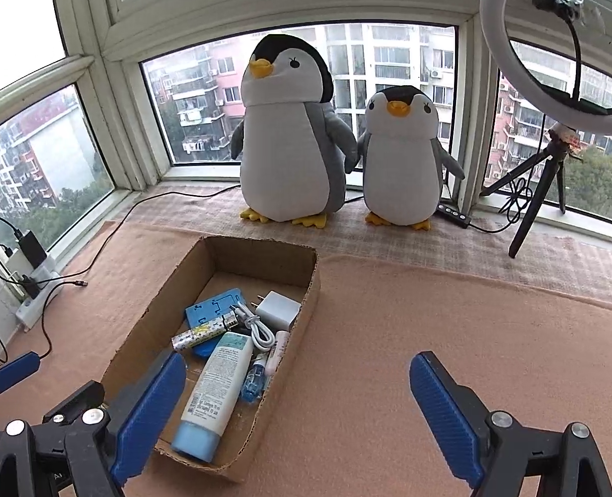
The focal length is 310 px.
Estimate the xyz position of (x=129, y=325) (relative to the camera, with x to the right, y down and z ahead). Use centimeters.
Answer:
(-24.8, 10.6, 37.5)

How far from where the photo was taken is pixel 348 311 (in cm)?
36.2

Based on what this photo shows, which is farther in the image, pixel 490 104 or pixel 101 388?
pixel 490 104

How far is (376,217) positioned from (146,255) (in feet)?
1.295

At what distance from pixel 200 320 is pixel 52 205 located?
1.599 feet

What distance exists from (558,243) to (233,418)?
0.558 metres

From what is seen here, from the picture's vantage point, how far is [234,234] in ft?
1.653

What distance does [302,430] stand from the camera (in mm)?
260

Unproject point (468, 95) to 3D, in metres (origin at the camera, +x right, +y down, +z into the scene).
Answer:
(0.244, -0.233, 0.379)

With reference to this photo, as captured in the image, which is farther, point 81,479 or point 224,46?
point 224,46

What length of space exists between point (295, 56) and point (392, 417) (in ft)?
1.524

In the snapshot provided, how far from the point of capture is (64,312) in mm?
405

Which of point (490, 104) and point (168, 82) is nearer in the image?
point (490, 104)

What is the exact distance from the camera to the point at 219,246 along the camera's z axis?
1.324ft

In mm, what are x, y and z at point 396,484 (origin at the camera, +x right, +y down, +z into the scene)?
(83, 207, 208)

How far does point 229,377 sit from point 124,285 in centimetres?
28.3

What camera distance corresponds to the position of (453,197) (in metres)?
0.495

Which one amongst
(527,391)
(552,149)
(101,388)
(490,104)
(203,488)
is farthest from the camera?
(490,104)

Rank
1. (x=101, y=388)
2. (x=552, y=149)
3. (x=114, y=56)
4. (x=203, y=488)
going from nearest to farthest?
(x=101, y=388) → (x=203, y=488) → (x=552, y=149) → (x=114, y=56)

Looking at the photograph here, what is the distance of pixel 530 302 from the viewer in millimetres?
332

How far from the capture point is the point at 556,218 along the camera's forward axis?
17.09 inches

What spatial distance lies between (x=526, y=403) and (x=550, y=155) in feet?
1.106

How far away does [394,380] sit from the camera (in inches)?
11.37
